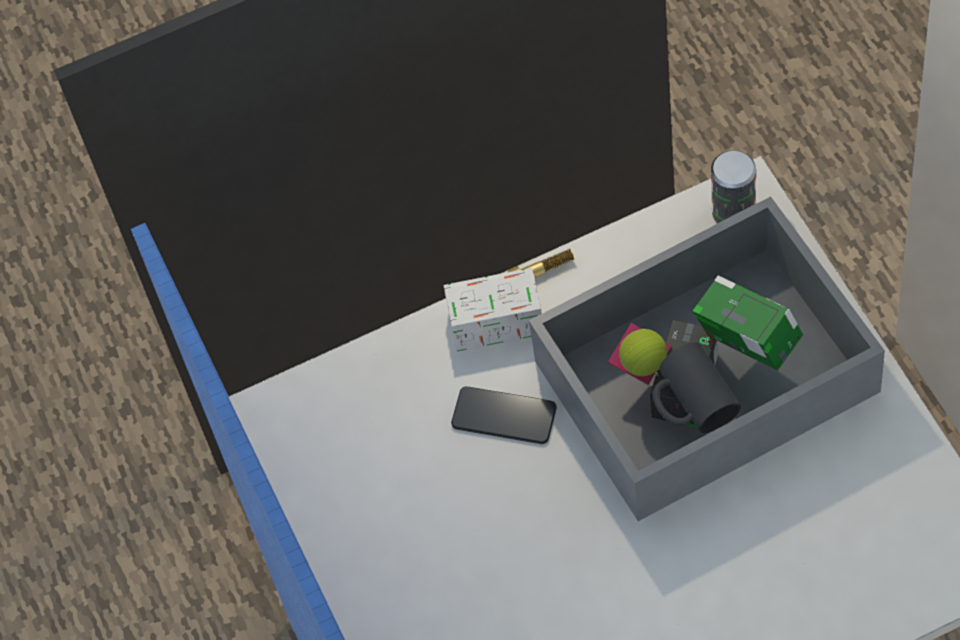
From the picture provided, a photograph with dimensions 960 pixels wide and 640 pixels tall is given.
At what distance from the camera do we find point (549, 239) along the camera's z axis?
4300 millimetres

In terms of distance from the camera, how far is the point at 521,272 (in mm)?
3566

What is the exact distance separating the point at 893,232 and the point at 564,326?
4.127 feet

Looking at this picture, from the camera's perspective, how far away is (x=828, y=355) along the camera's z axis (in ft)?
11.584

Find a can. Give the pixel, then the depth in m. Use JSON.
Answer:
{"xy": [732, 184], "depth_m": 3.553}

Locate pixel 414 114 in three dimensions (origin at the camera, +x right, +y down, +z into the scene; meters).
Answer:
(-0.102, -0.321, 3.830)

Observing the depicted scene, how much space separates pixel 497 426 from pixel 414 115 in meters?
0.582

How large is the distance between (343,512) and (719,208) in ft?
2.345

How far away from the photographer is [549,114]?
3994mm

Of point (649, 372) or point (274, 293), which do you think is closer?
point (649, 372)

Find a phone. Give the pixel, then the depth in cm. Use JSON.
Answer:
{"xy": [504, 415], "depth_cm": 352.5}

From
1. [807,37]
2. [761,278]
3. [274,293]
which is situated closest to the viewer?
[761,278]

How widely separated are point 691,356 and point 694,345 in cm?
2.1

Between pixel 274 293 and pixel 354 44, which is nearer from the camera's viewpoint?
pixel 354 44

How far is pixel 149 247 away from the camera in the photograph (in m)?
3.169

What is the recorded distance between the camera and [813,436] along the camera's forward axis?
136.64 inches

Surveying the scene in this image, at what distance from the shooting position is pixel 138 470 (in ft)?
14.649

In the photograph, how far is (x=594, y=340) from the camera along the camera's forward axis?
11.745 ft

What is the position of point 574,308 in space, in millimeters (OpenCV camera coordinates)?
(134, -16, 3480)
